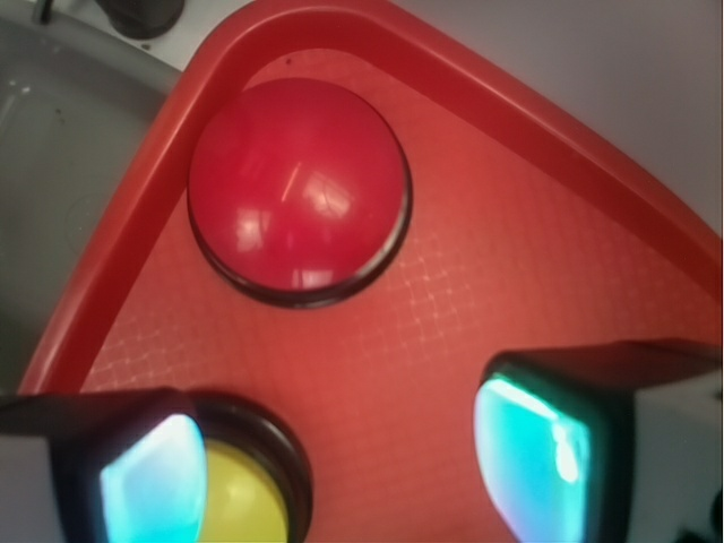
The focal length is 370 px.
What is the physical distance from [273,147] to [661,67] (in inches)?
6.37

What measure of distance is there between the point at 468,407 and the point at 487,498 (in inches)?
1.72

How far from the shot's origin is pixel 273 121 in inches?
4.67

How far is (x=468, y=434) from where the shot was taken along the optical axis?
0.159m

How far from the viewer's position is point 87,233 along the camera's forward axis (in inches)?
8.49

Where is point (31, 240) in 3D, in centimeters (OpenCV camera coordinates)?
(-19.0, -2.2, 21.3)

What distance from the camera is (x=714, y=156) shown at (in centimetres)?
13.9

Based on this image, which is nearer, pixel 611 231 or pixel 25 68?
pixel 611 231

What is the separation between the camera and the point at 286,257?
0.397 ft

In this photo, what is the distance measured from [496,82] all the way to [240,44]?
0.097 metres

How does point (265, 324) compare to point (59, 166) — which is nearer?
point (265, 324)

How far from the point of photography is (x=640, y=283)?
6.32 inches

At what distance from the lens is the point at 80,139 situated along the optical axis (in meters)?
0.213

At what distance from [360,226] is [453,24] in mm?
88

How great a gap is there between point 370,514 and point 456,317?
0.093m

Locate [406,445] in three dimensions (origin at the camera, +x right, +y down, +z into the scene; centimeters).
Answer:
(2.7, 7.2, 15.7)

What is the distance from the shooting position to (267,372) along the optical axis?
15.3 cm

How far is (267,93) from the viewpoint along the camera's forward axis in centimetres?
12.0

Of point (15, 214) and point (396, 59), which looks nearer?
point (396, 59)

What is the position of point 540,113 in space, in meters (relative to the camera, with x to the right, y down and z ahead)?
(0.076, -0.063, 0.139)

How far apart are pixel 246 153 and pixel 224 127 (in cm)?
1.2
